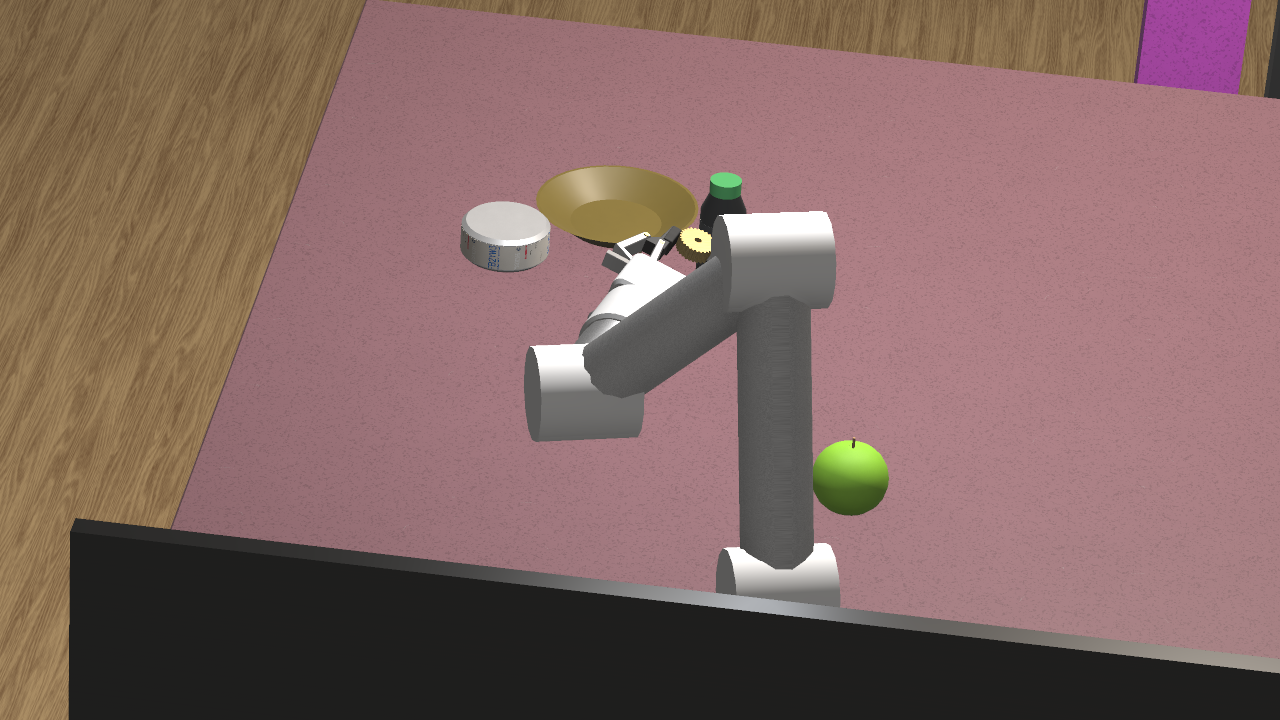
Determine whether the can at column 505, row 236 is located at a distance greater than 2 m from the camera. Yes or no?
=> yes
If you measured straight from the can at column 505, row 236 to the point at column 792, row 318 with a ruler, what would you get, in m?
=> 0.73 m
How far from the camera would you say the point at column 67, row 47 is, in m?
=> 6.76 m
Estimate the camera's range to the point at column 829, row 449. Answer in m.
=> 4.28 m
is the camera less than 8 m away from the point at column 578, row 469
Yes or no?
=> yes
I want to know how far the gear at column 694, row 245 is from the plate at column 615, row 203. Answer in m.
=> 0.53 m
